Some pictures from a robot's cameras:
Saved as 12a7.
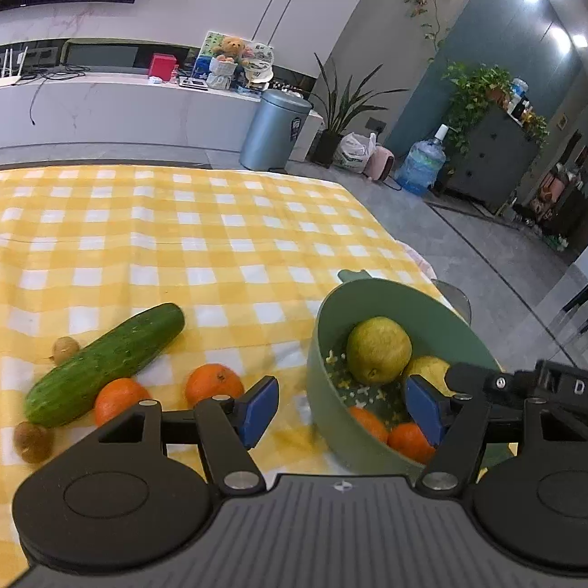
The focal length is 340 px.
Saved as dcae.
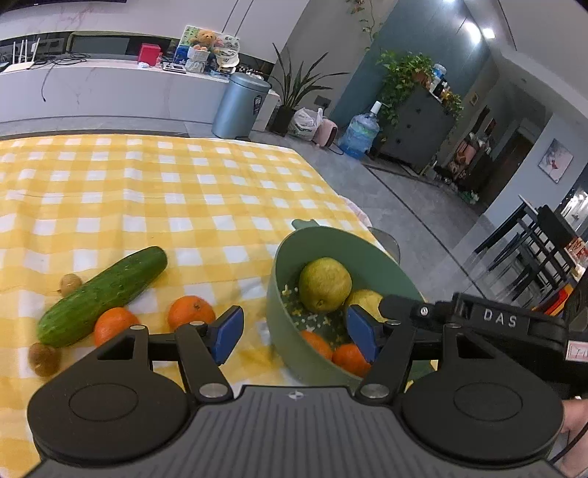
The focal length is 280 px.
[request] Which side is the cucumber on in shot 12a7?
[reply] Left
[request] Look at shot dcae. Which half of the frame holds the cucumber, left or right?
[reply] Left
